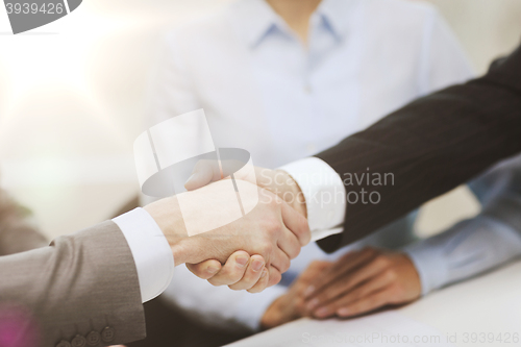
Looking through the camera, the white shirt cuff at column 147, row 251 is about 55.2 centimeters away.
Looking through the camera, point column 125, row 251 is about 54.4 centimeters away.
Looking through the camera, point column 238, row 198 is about 60.9 centimeters away.
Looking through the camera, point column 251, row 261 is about 59.0 centimeters away.
